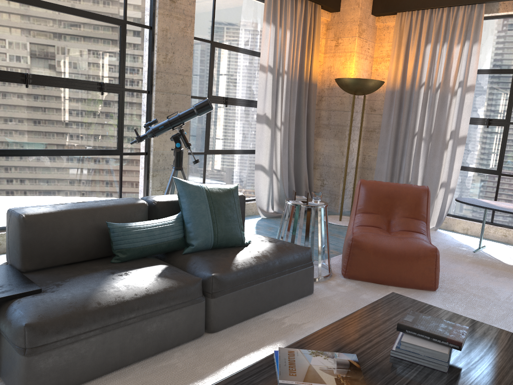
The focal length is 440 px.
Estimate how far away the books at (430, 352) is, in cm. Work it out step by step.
Edges: (397, 328), (462, 349)
Real size ≈ 30.0 cm
Size in the image = √((462 - 397)² + (349 - 328)²) = 68 px
Depth = focal length · real size / size in the image = 440 · 30.0 / 68 = 194.1 cm
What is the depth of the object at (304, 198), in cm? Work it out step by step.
Edges: (289, 201), (323, 202)
Real size ≈ 28.3 cm
Size in the image = √((323 - 289)² + (202 - 201)²) = 34 px
Depth = focal length · real size / size in the image = 440 · 28.3 / 34 = 366.2 cm
